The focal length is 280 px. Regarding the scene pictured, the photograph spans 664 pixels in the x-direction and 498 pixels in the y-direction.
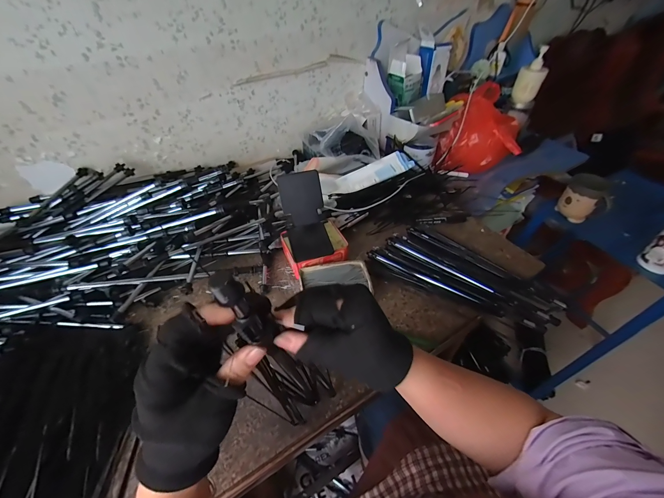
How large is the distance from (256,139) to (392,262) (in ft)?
1.689

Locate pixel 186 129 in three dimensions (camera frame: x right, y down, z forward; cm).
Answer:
(-35.1, -28.7, 68.0)

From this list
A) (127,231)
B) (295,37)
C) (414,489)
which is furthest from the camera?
(295,37)

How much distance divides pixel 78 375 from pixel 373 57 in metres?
0.947

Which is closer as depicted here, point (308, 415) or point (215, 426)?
point (215, 426)

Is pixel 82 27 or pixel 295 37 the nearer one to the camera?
pixel 82 27

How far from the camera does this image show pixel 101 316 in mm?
499

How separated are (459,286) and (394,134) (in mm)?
454

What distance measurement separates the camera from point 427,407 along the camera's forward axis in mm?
263

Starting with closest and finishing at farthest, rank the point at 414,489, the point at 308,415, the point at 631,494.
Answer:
the point at 631,494 → the point at 308,415 → the point at 414,489

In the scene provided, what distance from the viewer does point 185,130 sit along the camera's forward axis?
0.681 meters

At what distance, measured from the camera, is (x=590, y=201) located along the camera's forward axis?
72.5 centimetres

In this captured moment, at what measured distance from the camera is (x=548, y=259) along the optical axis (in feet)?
4.330

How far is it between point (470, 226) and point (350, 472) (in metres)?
0.878

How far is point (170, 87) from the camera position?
0.613 metres

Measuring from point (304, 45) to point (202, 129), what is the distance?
1.075ft

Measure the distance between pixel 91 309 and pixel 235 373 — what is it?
468 millimetres

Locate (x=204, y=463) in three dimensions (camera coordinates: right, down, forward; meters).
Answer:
(-0.090, 0.151, 0.199)

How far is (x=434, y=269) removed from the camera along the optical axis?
563mm

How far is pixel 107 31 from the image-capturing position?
1.696ft

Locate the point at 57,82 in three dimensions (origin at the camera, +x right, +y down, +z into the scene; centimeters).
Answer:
(-50.8, -30.9, 52.4)

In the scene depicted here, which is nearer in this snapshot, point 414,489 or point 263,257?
point 414,489

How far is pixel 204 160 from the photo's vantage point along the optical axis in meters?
0.746
